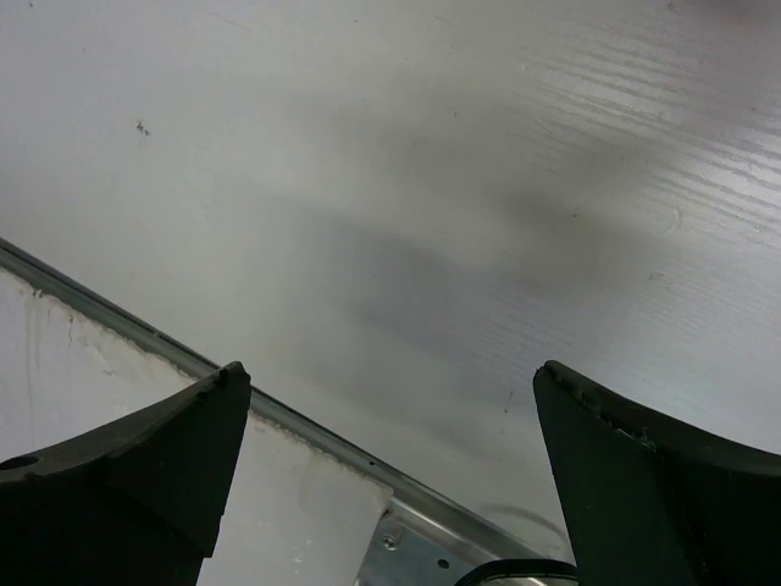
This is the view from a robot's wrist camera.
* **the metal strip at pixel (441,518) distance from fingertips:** 14.3 centimetres
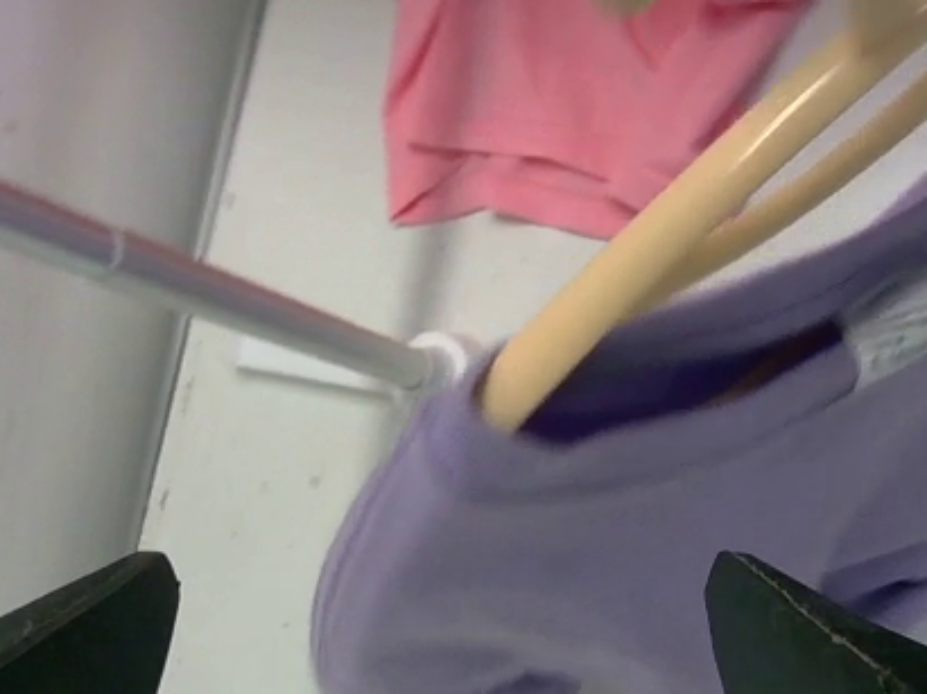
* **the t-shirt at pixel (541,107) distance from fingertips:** 44.1 centimetres
